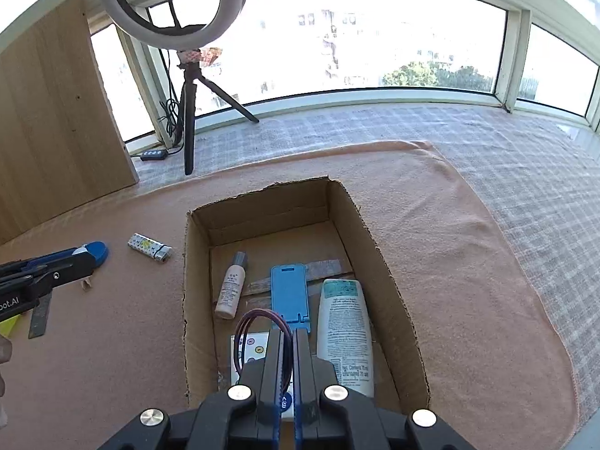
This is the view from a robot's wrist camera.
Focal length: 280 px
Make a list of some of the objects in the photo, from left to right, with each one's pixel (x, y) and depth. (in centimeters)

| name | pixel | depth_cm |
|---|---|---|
| black tripod | [185, 124] | 41.8 |
| small white bottle | [228, 299] | 27.4 |
| white lotion bottle | [344, 340] | 22.6 |

